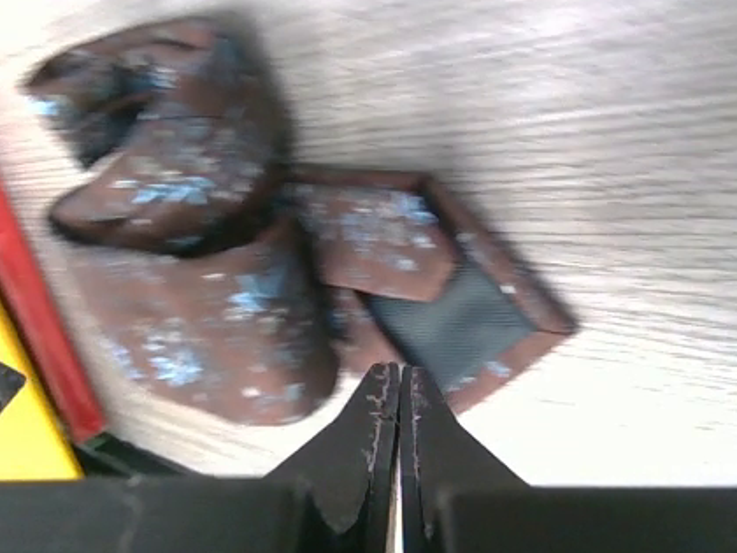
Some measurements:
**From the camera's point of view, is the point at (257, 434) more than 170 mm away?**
yes

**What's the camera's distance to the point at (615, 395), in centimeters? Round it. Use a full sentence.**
The camera is separated from the point at (615, 395) by 18 cm.

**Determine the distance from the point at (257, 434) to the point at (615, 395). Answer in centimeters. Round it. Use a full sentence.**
Measured point to point, the point at (257, 434) and the point at (615, 395) are 19 cm apart.

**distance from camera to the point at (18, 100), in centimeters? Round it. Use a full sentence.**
The point at (18, 100) sits 33 cm from the camera.

